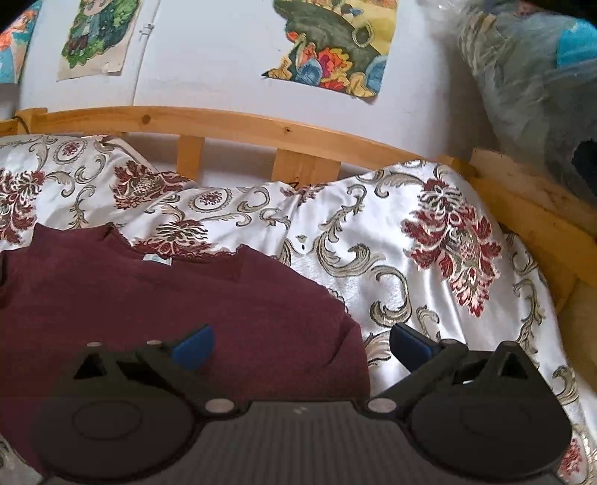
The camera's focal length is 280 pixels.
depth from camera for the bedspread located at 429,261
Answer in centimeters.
27.7
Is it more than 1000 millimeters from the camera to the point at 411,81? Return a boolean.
false
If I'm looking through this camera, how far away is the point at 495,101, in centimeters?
30.4
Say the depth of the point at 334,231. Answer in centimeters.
34.8
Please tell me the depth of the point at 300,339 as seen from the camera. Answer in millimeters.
225
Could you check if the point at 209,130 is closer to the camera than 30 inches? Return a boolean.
true
